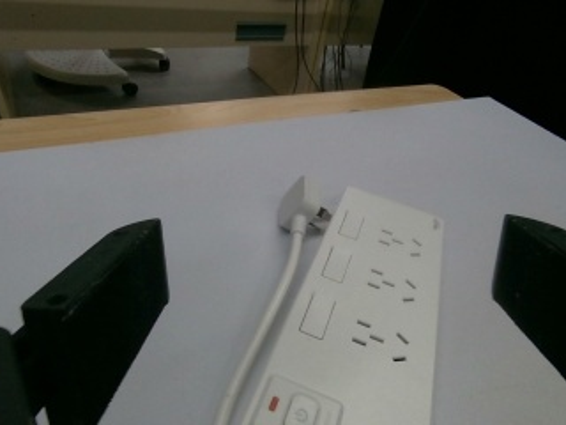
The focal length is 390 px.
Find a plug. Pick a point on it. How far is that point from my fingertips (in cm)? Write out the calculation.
Where the fingertips would meet: at (323, 238), depth: about 11.4 cm
Plug: at (301, 199), depth: about 28.8 cm
Ahead = object depth - fingertip depth = 28.8 - 11.4 = 17.4 cm
Right of the fingertips: about -0.1 cm
Down from the fingertips: about -1.8 cm
Distance = sqrt(ahead^2 + right^2 + down^2) = sqrt(17.4^2 + (-0.1)^2 + (-1.8)^2) = 17.5 cm
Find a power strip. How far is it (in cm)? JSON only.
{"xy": [349, 372], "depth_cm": 19.7}
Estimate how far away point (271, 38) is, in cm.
157.5
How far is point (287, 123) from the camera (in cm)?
44.5
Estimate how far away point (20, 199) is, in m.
0.287
